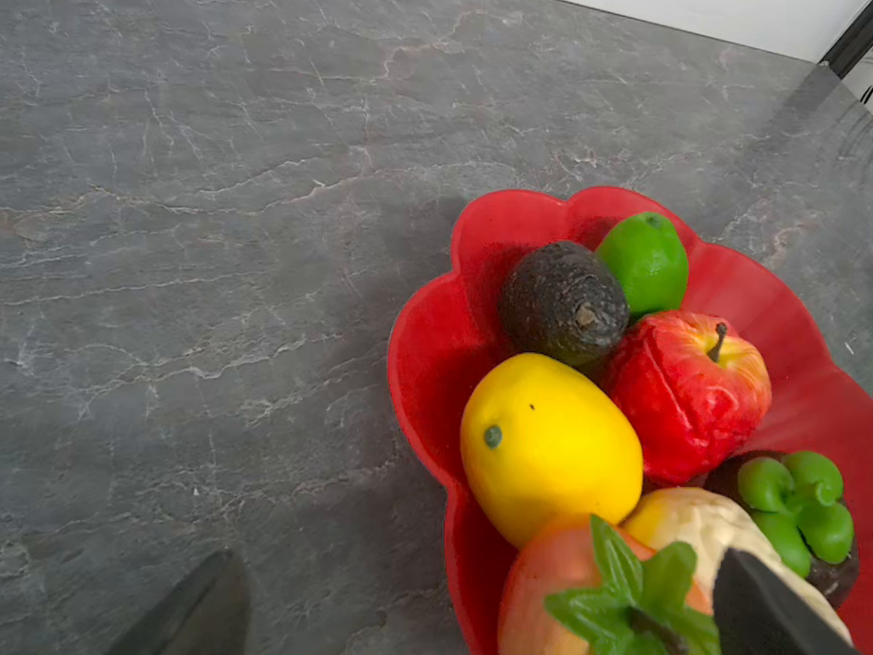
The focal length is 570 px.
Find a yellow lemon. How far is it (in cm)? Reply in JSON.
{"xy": [549, 441], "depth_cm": 18.9}
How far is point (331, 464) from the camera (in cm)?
23.1
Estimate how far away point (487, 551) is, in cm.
19.3
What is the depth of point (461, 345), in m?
0.253
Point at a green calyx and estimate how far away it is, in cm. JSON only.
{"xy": [793, 490], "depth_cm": 22.7}
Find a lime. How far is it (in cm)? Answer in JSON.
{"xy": [645, 255], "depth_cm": 27.9}
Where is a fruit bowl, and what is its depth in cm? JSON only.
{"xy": [446, 348], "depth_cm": 24.3}
